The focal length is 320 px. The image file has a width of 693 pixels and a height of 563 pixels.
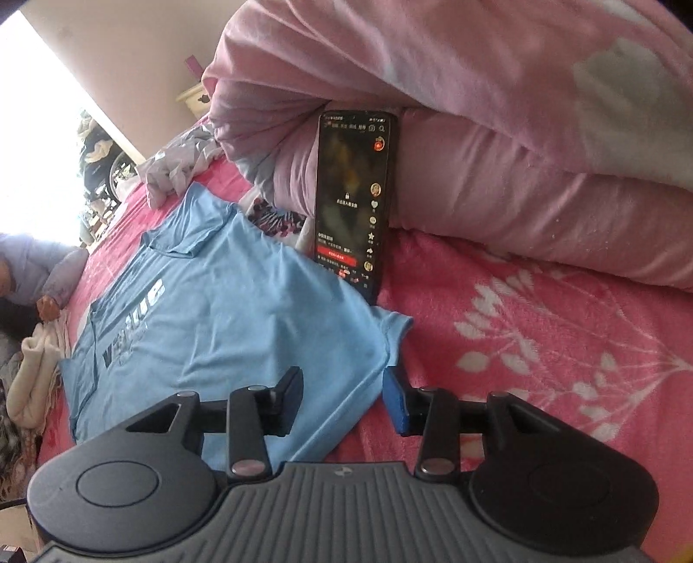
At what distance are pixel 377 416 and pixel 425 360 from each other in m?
0.053

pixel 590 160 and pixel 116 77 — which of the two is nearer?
pixel 590 160

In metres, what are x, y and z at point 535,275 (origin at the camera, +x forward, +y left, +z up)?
(0.219, -0.147, 0.018)

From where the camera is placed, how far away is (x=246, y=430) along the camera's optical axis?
0.069 m

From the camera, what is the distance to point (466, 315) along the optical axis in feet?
0.749

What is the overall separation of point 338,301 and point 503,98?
0.655ft

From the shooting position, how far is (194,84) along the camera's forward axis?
140.7cm

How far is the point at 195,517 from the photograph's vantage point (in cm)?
4.1

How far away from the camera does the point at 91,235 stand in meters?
1.867

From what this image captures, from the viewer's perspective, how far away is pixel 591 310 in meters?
0.186

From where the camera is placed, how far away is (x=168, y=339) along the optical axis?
348 mm

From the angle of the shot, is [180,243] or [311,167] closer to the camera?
[311,167]

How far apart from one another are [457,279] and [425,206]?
2.42 inches

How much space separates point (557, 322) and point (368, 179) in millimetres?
176

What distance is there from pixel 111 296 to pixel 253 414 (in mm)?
619

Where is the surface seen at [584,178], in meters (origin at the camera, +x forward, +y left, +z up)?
(0.145, -0.142, 0.071)

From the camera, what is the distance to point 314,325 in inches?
10.61

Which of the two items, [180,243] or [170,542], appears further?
[180,243]

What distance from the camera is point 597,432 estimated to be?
14.7 centimetres

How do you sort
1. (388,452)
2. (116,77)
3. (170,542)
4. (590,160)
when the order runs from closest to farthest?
1. (170,542)
2. (590,160)
3. (388,452)
4. (116,77)

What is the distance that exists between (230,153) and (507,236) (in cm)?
29.5

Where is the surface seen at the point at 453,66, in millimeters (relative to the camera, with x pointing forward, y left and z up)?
(138, -59, 128)

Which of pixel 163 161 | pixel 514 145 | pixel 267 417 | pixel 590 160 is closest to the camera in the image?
pixel 267 417
